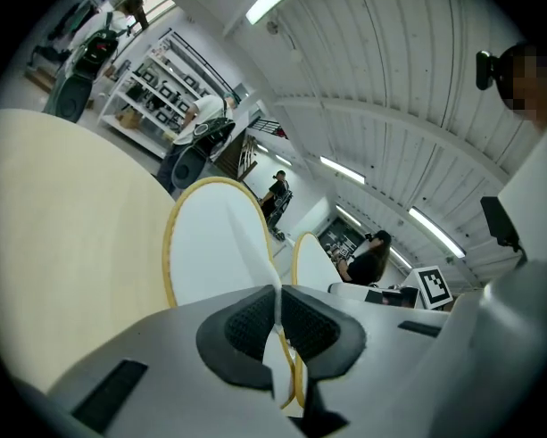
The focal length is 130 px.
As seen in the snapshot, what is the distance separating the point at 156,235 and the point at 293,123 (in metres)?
4.331

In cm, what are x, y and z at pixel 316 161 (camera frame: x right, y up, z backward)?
(139.5, 191.3, -411.2)

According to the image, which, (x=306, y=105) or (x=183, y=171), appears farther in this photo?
(x=306, y=105)

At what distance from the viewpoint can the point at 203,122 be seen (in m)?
1.099

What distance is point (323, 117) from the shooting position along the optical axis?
232.5 centimetres

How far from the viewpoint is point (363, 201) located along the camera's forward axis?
3848 mm

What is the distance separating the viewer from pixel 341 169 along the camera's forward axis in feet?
8.825

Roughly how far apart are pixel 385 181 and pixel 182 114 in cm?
424.2

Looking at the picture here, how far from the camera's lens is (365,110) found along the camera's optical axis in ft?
4.273

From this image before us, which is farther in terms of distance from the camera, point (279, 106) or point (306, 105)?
point (279, 106)

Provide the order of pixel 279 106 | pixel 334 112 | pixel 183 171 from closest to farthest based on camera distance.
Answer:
pixel 183 171 < pixel 334 112 < pixel 279 106

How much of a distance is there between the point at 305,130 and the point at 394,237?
4.503 m

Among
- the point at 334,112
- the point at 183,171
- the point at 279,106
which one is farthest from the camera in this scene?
the point at 279,106

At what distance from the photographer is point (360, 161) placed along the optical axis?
2.557m

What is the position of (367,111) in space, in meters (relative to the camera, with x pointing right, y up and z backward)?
(1.235, 1.456, -1.286)

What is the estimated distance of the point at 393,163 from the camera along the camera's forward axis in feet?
5.838

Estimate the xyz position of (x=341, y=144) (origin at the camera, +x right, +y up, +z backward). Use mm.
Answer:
(1531, 1699, -2650)

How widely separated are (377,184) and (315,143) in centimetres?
204.4

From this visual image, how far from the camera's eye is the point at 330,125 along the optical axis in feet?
7.828

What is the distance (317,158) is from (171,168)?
412.9 centimetres

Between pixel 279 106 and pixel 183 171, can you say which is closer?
pixel 183 171

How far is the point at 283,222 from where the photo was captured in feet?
17.493

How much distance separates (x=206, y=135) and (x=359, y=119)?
7.556 ft
